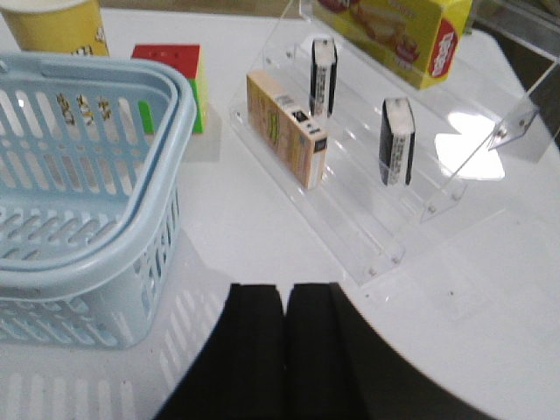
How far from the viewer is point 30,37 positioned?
49.2cm

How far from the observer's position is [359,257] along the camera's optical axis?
1.548 ft

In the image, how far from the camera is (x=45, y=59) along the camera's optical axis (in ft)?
1.247

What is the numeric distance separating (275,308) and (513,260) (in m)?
0.456

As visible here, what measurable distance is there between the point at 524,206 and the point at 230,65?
1.589 feet

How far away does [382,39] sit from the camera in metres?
0.447

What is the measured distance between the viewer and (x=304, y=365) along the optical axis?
3.30 inches

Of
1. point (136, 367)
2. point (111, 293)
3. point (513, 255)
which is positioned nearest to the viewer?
point (111, 293)

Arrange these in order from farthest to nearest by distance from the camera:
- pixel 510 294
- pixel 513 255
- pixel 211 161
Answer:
pixel 211 161, pixel 513 255, pixel 510 294

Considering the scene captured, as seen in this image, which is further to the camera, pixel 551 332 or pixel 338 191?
pixel 338 191

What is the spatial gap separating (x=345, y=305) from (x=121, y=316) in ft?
0.920

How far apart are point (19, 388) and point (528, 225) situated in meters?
0.550

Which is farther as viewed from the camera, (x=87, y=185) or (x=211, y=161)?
(x=211, y=161)

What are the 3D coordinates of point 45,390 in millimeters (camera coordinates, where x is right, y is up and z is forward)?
(-197, -163, 371)

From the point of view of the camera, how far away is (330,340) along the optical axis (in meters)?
0.091

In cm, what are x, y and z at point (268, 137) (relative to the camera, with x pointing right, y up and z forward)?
(-1.2, 8.2, 56.6)

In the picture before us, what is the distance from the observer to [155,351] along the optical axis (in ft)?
1.299

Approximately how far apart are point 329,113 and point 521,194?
26.4 centimetres

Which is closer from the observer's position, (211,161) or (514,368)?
(514,368)

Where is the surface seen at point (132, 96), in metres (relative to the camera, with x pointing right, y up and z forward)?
(-0.130, 0.092, 0.388)

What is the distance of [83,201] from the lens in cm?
49.0

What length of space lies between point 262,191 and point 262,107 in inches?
4.26

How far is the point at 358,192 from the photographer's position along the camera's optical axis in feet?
1.754
